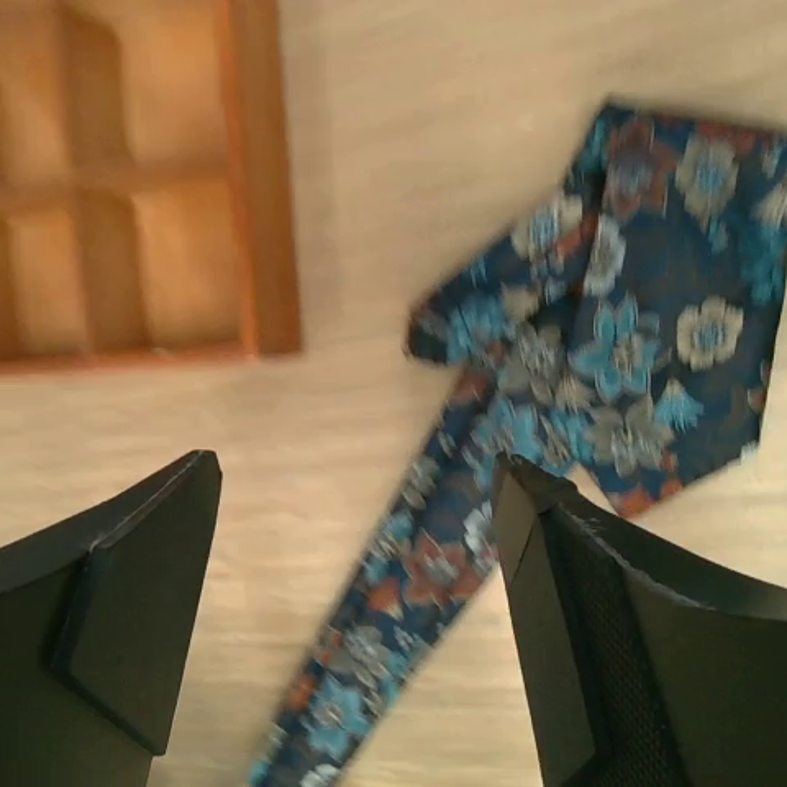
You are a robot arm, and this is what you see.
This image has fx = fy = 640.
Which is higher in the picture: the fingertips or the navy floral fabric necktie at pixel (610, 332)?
The navy floral fabric necktie at pixel (610, 332)
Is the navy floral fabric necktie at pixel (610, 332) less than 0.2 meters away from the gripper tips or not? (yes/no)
Yes
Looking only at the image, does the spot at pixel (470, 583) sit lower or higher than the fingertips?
Lower
